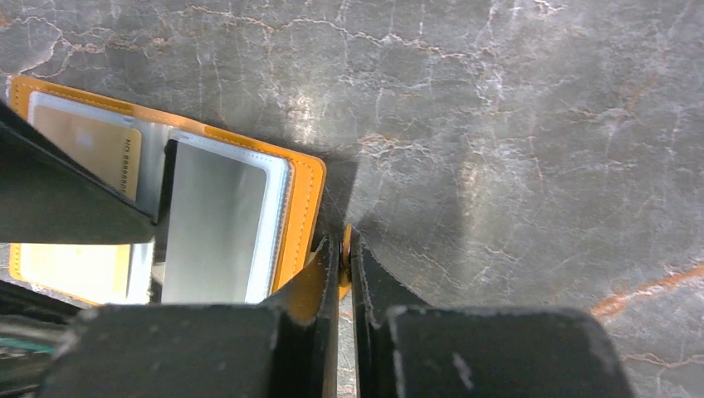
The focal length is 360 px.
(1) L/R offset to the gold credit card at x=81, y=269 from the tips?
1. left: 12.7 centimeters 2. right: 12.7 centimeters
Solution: 1
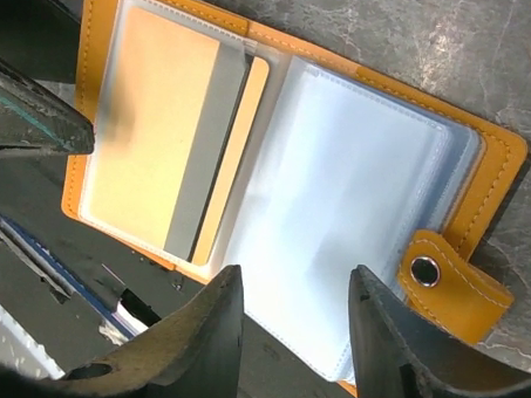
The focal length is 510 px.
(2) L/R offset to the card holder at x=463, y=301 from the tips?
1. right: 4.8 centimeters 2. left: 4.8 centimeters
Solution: 1
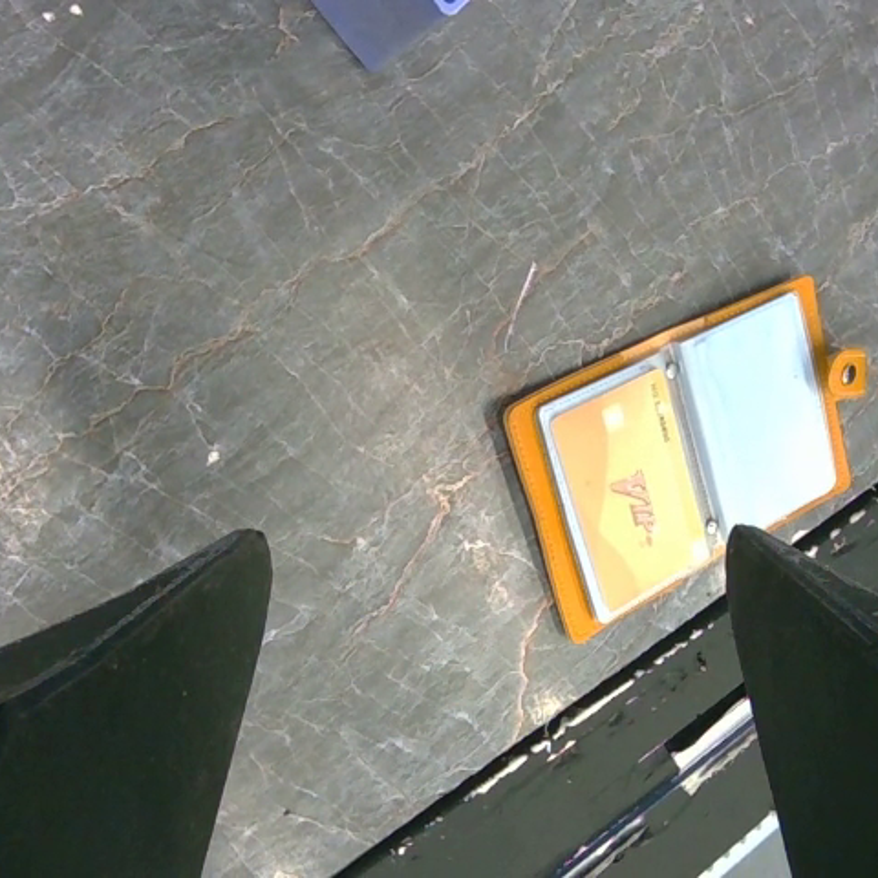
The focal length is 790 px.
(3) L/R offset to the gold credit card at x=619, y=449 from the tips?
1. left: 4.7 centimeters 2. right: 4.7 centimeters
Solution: 2
